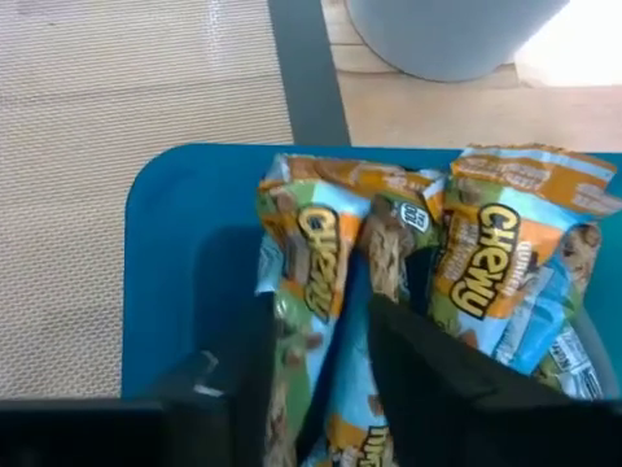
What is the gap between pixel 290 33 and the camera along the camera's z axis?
0.632 feet

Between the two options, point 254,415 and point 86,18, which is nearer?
point 254,415

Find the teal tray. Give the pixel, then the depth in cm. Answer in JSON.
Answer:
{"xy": [163, 208], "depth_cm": 11.1}

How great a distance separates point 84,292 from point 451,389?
151mm

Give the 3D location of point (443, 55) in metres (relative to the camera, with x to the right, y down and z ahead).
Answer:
(0.055, -0.074, 0.178)

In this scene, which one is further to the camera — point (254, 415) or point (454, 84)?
point (454, 84)

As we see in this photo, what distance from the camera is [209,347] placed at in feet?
0.236

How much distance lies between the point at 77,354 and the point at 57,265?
3.7 cm

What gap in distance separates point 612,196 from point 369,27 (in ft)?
0.385

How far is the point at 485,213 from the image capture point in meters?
0.124

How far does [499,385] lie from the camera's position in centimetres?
6.2

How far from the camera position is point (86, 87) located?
0.175 metres

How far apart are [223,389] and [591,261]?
5.04 inches

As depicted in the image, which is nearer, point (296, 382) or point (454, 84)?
point (296, 382)

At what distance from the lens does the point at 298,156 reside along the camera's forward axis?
12.2 cm

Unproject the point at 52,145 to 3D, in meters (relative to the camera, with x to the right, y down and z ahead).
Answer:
(-0.109, -0.037, 0.170)

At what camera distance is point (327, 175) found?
12.0 centimetres

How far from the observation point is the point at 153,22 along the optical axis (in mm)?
184
